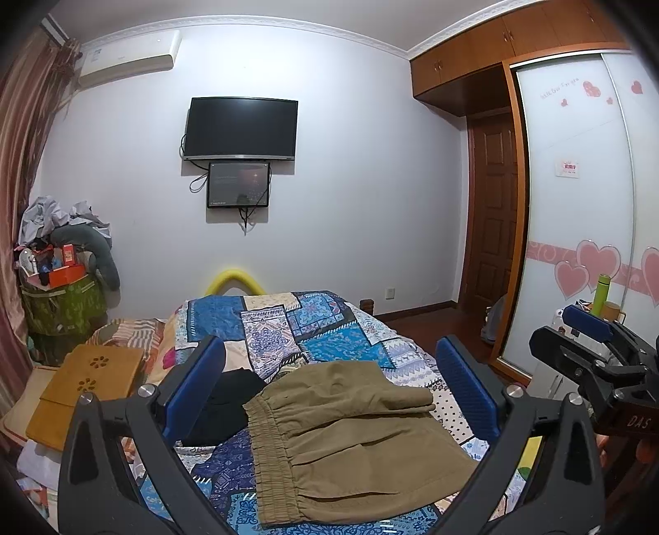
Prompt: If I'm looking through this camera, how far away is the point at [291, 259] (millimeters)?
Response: Approx. 1779 millimeters.

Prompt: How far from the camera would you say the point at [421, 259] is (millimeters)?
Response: Approx. 2262 millimeters.

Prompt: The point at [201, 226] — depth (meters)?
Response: Approx. 1.494 meters.

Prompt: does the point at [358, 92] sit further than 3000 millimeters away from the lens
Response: No.

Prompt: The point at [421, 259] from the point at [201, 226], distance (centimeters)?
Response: Approx. 186.7 centimeters.

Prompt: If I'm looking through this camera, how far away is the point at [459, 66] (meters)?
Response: Approx. 1.292 meters.

